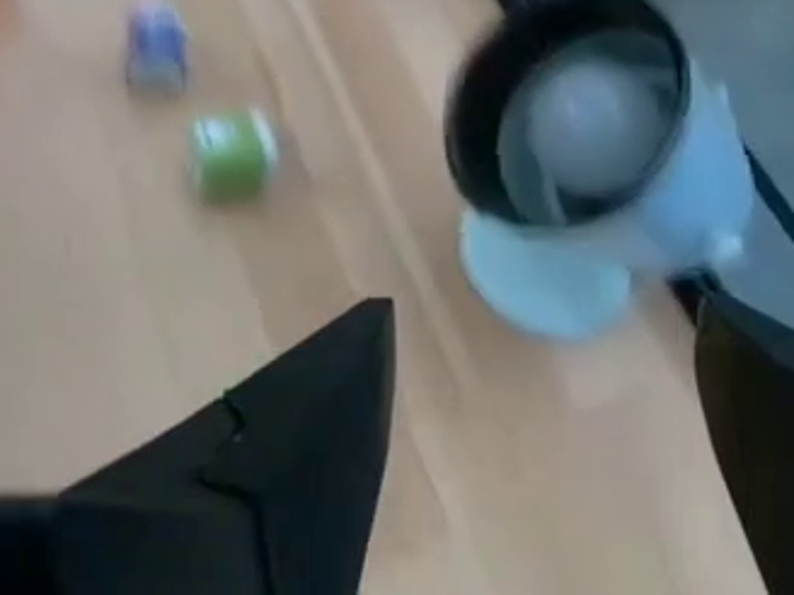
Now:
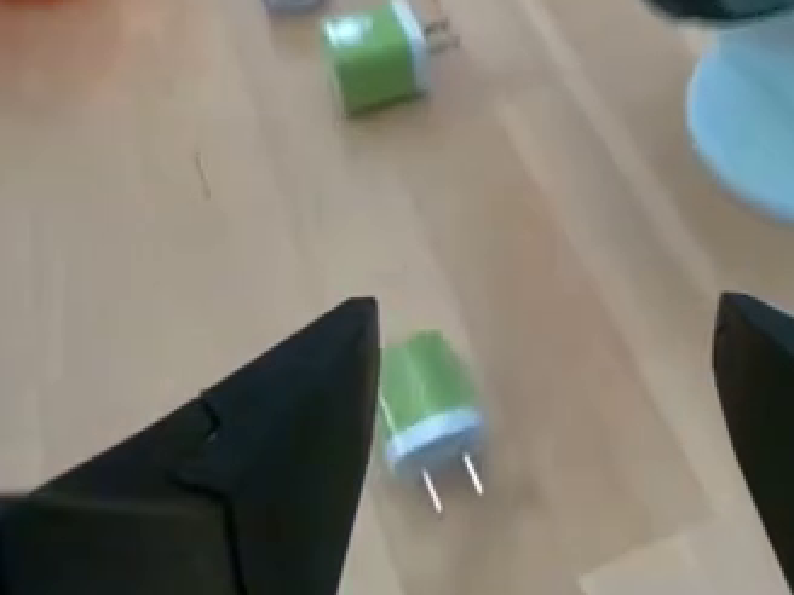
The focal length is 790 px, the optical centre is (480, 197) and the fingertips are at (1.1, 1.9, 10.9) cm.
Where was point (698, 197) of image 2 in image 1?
[463, 304]
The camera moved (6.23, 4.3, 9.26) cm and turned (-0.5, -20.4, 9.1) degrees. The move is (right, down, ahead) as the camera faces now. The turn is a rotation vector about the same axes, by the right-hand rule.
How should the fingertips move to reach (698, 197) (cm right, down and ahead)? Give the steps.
Same point in image 1: (463, 304)
Lens distortion: small
Without the rotation = (463, 304) rotated by (0.5, 20.4, -9.1) degrees = (772, 281)
Shift in y = 281 − 197 = 84 px
Pixels from centre = 281 − 197 = 84 px
Depth = (focal length × move down − pixels from centre × move ahead) / shift = (790 × 4.3 − 84 × 9.26) / 84 = (3397 − 777.84) / 84 = 2619.16 / 84 = 31.2 cm
Right of the camera = (x − centre x) × depth / focal length = (698 − 480) × 31.2 / 790 = 8.6 cm
Down from the camera = (y − centre y) × depth / focal length = (197 − 197) × 31.2 / 790 = 0.0 cm
From the fingertips = (right, down, depth) − fingertips = (8.6, 0.0, 31.2) − (1.1, 1.9, 10.9) = (7.5, -1.9, 20.3) cm
Between the fingers? no
